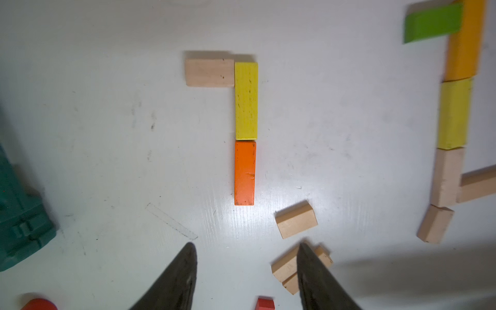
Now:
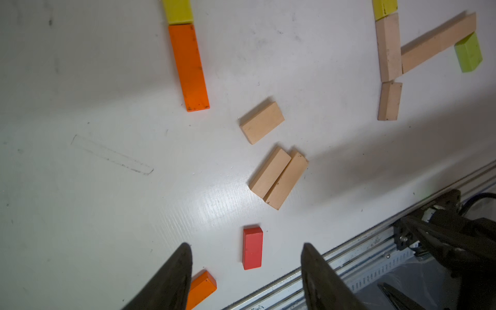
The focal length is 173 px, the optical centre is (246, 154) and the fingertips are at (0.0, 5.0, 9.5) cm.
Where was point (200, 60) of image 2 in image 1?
[254, 169]
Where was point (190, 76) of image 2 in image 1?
[243, 179]
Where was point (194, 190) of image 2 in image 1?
[225, 259]
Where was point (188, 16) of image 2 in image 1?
[253, 136]
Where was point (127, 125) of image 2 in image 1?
[186, 202]
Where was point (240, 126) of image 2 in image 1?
[276, 220]
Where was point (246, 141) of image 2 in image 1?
[278, 233]
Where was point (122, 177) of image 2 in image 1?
[174, 237]
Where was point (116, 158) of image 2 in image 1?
[172, 223]
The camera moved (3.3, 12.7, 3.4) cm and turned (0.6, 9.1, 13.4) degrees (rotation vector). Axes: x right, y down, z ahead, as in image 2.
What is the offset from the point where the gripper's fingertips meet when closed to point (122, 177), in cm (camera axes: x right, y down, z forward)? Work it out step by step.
Match in image 1: (174, 237)
Lens distortion: small
Without the rotation = (174, 237) rotated by (-0.6, -9.1, -13.4) degrees = (163, 264)
Shift in y = 264 - 177 = 87 px
Pixels from centre = 264 - 154 = 110 px
Depth = (focal length * move down - pixels from centre * move ahead) / shift = (173 * 12.7 - 110 * 3.4) / 87 = (2197.1 - 374) / 87 = 1823.1 / 87 = 21.0 cm
Right of the camera ≈ -15.1 cm
Down from the camera ≈ 2.6 cm
Offset = (right, down, depth) - fingertips = (-15.1, 2.6, 21.0) - (0.0, 5.0, 9.5) = (-15.1, -2.4, 11.5) cm
Between the fingers? no
